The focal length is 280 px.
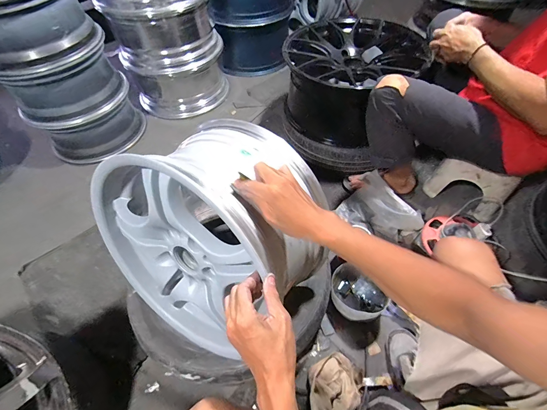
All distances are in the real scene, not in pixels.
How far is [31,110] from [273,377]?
50.80 inches

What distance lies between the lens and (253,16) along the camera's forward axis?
52.64 inches

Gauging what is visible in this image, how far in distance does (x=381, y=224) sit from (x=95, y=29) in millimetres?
1256

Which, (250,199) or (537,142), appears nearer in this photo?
(250,199)

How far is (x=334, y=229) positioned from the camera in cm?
40.6

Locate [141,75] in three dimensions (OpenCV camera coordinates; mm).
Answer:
(-596, -586, 1264)

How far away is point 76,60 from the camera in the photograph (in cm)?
102.2

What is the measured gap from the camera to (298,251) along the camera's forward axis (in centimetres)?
54.0

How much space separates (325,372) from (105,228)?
63.4 cm

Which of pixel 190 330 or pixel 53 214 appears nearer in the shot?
pixel 190 330

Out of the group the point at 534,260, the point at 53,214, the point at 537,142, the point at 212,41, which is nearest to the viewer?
the point at 537,142

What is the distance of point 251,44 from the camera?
1.436 m

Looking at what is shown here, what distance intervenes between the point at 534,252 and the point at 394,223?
18.73 inches

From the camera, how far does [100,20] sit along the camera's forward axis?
3.665 ft

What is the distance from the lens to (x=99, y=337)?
30.24 inches

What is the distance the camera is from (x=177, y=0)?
108.7 centimetres

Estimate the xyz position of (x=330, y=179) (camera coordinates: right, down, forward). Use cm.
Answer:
(23.2, -10.5, 113.7)

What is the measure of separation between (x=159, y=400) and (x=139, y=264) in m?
0.360

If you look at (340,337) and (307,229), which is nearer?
(307,229)

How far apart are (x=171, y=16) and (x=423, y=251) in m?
1.291

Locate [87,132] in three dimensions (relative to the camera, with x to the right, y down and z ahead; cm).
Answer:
(-80.9, -31.4, 121.5)

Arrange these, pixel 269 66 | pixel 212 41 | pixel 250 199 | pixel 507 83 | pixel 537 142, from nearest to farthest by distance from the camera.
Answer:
1. pixel 250 199
2. pixel 507 83
3. pixel 537 142
4. pixel 212 41
5. pixel 269 66

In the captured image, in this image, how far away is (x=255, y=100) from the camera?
140.9cm
